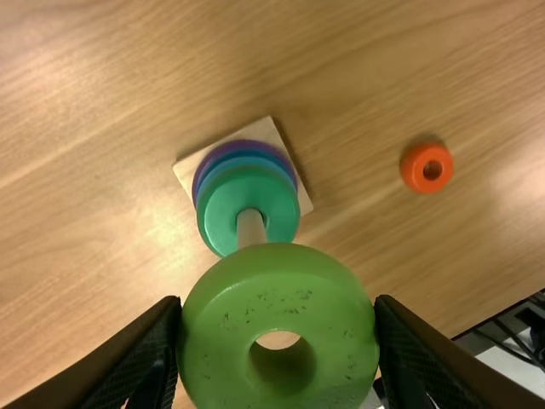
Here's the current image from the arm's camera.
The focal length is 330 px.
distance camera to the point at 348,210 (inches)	11.7
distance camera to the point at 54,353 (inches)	11.6
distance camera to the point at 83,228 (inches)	10.6
